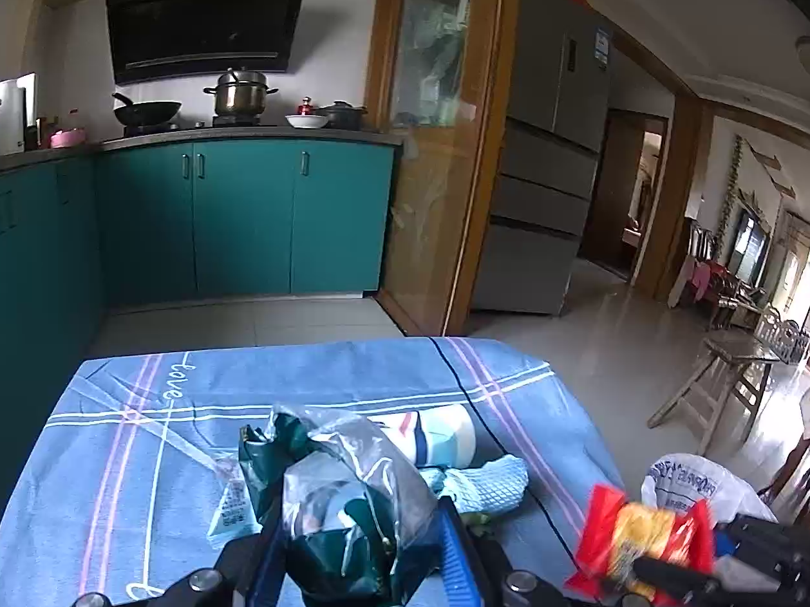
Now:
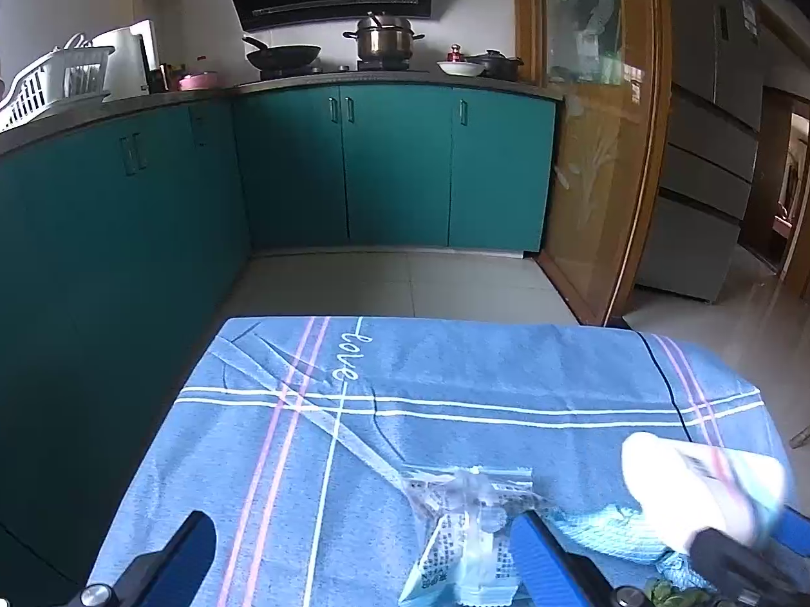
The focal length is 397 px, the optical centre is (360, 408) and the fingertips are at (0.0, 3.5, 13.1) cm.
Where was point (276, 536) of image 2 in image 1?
[122, 511]
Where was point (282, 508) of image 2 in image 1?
[125, 492]
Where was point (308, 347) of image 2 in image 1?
[145, 377]
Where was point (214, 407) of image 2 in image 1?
[74, 427]
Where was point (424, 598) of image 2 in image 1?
[227, 533]
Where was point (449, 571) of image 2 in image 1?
[244, 513]
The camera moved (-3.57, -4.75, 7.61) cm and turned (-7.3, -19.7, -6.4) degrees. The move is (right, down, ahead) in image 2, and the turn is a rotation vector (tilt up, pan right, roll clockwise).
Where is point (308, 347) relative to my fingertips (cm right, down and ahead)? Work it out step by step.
Match in image 1: (145, 377)
Lens distortion: too large to triangulate
Estimated depth ~ 33.9 cm
Right of the camera ~ -4.6 cm
Down from the camera ~ -5.3 cm
From the fingertips = (right, down, depth) - fingertips = (-4.6, -5.3, 33.9) - (0.0, 3.5, 13.1) = (-4.6, -8.8, 20.8) cm
If I closed now, would that point be between the fingertips? no
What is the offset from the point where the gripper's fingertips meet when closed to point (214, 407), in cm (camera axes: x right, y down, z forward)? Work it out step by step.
Match in image 1: (74, 427)
Lens distortion: noticeable, but triangulation still works here
With the camera's turn undone = (74, 427) rotated by (7.3, 19.7, 6.4) degrees = (247, 357)
Parallax in y = 357 - 407 = -50 px
Pixels from centre = 357 - 408 = -51 px
Depth = (focal length * move down - pixels from centre * move ahead) / parallax = (397 * (-4.75) - (-51) * 7.61) / (-50) = (-1885.75 - (-388.11)) / (-50) = -1497.64 / (-50) = 30.0 cm
Right of the camera ~ -11.6 cm
Down from the camera ~ -0.1 cm
From the fingertips = (right, down, depth) - fingertips = (-11.6, -0.1, 30.0) - (0.0, 3.5, 13.1) = (-11.6, -3.6, 16.9) cm
If I closed now, would that point be between the fingertips? no
